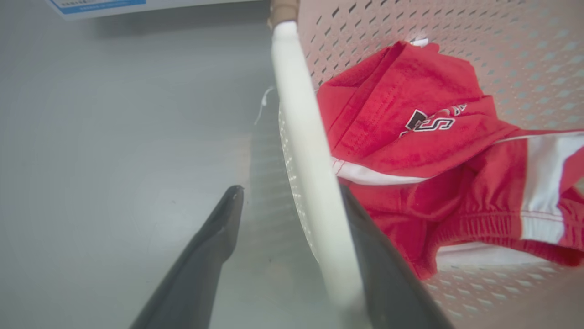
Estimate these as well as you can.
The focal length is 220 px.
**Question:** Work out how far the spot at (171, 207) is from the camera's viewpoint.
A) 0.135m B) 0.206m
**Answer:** B)

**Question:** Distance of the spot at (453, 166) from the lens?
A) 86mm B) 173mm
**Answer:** B)

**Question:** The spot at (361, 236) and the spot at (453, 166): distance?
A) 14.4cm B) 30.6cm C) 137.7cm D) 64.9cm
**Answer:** A)

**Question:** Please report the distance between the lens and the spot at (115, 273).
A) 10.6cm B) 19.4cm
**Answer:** B)

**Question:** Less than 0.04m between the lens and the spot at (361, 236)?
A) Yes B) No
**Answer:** B)

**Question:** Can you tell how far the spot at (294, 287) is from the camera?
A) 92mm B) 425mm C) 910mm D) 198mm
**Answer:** D)

